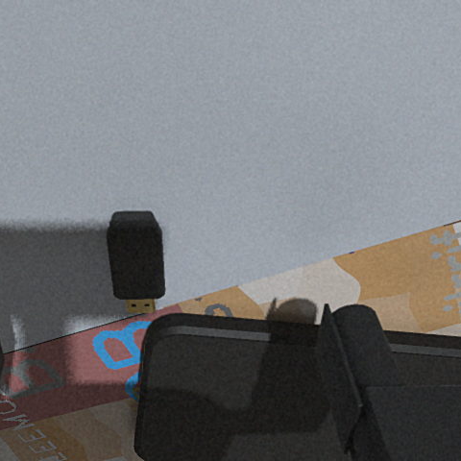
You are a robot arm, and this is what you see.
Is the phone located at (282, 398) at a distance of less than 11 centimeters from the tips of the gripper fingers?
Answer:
yep
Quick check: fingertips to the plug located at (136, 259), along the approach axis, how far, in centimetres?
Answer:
2.3 centimeters
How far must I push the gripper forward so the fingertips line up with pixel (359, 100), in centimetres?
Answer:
2.5 centimeters
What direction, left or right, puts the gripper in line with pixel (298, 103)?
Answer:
right
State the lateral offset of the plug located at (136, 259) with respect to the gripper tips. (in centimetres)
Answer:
left: 0.5 centimeters
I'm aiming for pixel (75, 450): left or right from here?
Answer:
left
